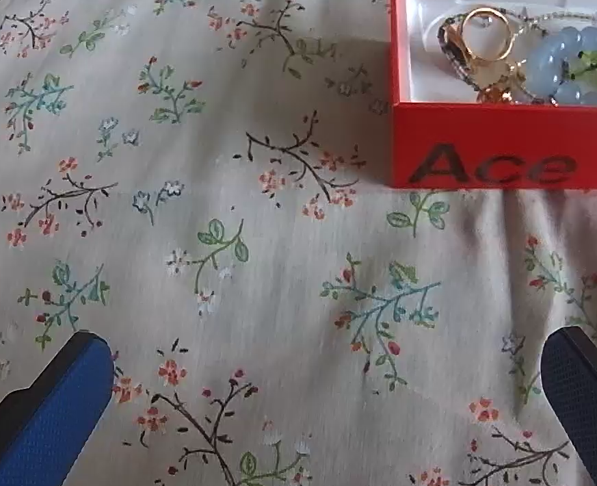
i need the depth for the point at (403, 9)
Measure in inches. Just the number.
=> 8
In terms of distance to the camera, which is greater: the point at (25, 408) or the point at (390, 333)?
=> point at (390, 333)
Could you estimate how far the point at (291, 354) is from the camera? Measure in inches. Just the number.
=> 7
Can you tell how far the point at (65, 68) is from the camera? Measure in inches. Just the number.
=> 10
Is the point at (100, 315) at a shallower depth than the point at (113, 481)? (Y/N)
=> N
